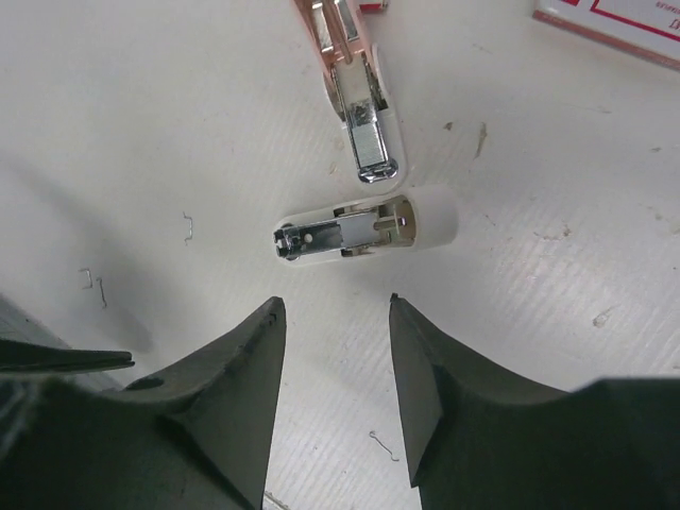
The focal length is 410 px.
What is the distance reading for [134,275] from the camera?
0.844ft

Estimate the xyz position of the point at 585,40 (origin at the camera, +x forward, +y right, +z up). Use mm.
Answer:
(175, 104, 93)

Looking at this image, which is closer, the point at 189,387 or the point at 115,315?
the point at 189,387

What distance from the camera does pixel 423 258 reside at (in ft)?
0.673

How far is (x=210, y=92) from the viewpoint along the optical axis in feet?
0.748

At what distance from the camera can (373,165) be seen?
0.190 metres

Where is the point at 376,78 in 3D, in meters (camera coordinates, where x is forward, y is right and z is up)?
(0.182, 0.015, 0.080)

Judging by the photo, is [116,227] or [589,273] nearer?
[589,273]

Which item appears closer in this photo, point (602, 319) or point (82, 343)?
point (602, 319)

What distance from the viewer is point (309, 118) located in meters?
0.213

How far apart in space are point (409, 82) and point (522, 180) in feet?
0.231

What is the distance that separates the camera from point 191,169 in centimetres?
23.7

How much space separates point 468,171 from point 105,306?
0.236 metres

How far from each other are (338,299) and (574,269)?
11.4 cm

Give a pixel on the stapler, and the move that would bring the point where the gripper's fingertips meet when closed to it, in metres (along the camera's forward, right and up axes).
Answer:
[356,96], offset (0.037, 0.008, 0.091)

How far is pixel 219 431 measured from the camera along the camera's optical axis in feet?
0.226

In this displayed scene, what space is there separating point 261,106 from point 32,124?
166 mm

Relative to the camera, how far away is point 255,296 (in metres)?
0.234
